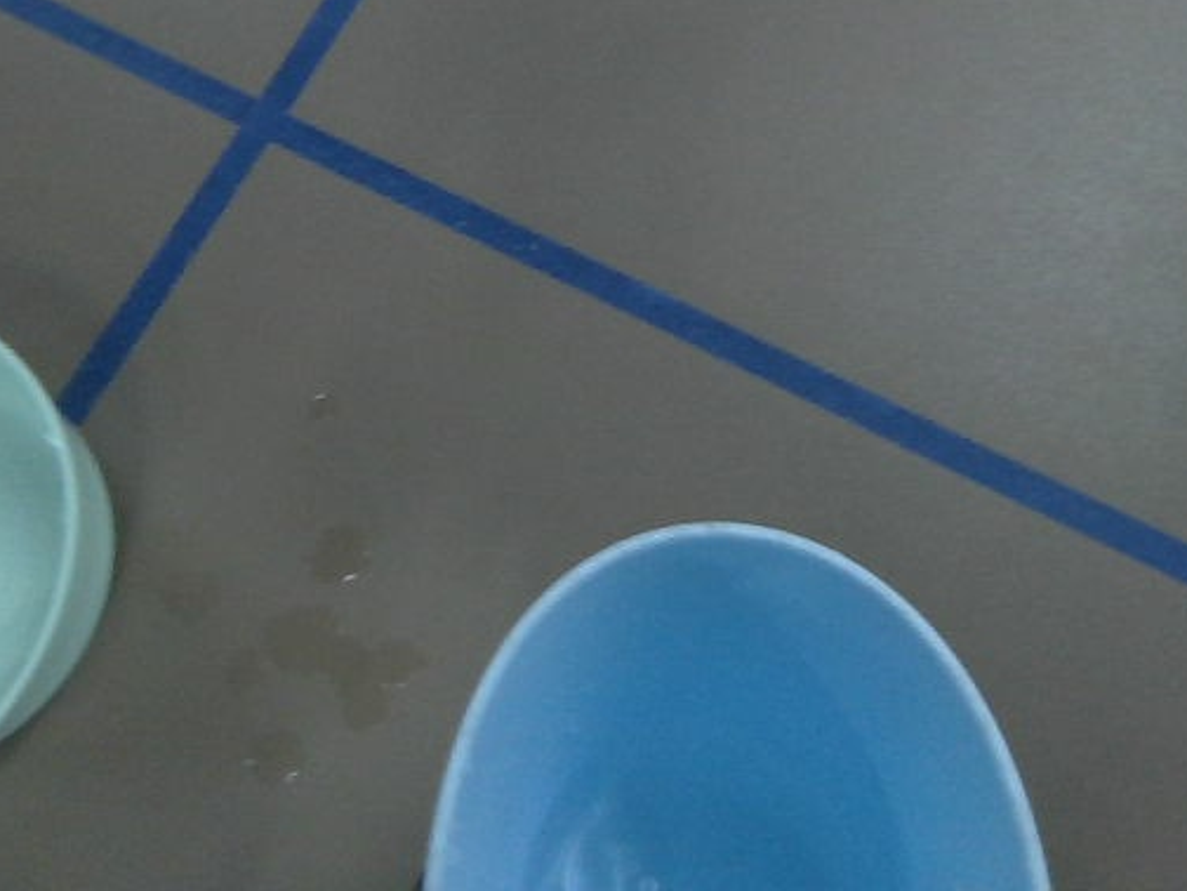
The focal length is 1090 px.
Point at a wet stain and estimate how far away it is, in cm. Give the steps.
Location: (304, 642)
Edges: (290, 610), (389, 693)
Span in pixels = √((389 − 290)² + (693 − 610)²) = 129 px
Real span ≈ 3.2 cm
Depth = focal length × real span ÷ span in pixels = 1090 × 3.2 ÷ 129 = 27.0 cm
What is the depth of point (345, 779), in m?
0.258
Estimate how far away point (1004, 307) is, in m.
0.293
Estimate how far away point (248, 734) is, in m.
0.260
